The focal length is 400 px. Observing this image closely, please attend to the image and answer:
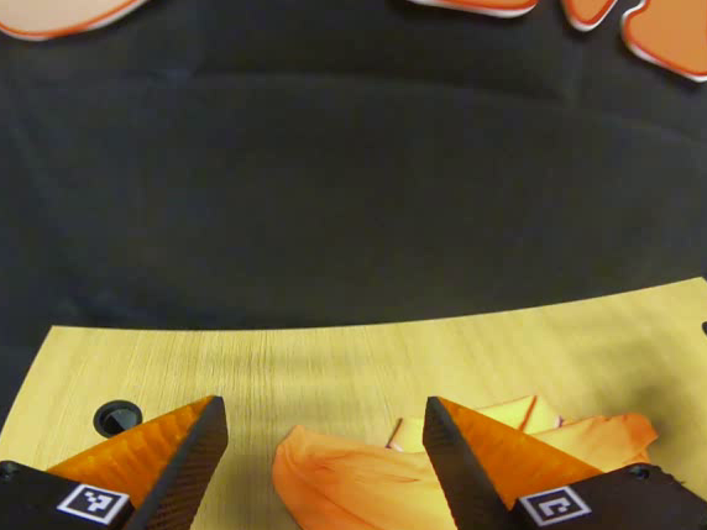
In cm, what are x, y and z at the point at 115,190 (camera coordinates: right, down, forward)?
(-21.8, -7.6, 31.1)

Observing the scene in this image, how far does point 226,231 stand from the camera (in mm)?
360

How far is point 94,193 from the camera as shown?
1.012ft

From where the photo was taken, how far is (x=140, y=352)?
411 mm

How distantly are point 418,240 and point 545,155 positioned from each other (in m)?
0.163

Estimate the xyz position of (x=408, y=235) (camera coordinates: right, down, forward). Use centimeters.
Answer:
(5.5, -3.3, 39.1)

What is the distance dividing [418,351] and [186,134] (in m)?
0.358

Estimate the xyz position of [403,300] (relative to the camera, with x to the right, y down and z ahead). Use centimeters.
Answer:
(5.9, 4.8, 46.0)

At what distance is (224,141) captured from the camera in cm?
29.8

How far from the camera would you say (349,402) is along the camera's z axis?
0.385m

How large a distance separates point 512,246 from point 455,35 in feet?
0.868

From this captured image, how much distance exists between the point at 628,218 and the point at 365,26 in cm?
41.6

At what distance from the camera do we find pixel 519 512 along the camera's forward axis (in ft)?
0.224

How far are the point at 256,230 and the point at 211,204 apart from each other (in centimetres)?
5.1

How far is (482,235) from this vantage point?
15.91 inches

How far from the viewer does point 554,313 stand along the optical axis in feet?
1.671

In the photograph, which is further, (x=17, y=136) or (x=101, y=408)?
(x=101, y=408)

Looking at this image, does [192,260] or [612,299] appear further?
[612,299]

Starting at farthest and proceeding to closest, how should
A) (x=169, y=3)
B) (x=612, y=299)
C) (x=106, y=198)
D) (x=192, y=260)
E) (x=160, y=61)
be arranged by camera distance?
(x=612, y=299), (x=192, y=260), (x=106, y=198), (x=160, y=61), (x=169, y=3)

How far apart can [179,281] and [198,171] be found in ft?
0.491

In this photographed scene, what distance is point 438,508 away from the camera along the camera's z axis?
0.904 feet

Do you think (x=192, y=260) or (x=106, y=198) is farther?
(x=192, y=260)

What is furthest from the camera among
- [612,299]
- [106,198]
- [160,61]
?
[612,299]
